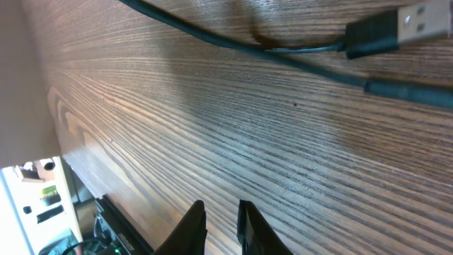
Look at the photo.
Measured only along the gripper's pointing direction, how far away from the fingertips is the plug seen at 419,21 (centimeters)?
About 1.4 centimeters.
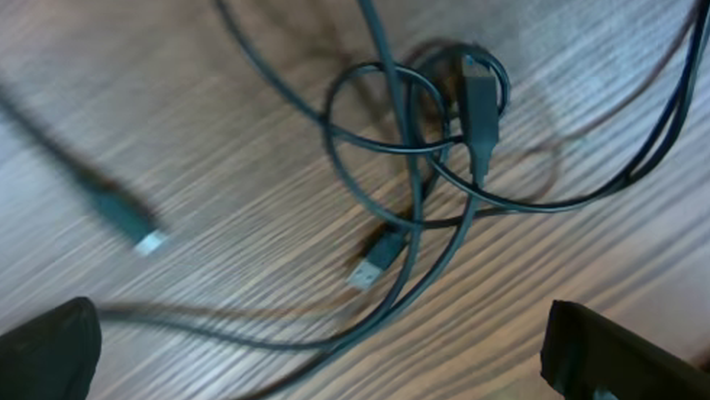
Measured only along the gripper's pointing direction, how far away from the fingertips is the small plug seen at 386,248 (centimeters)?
About 10.0 centimeters.
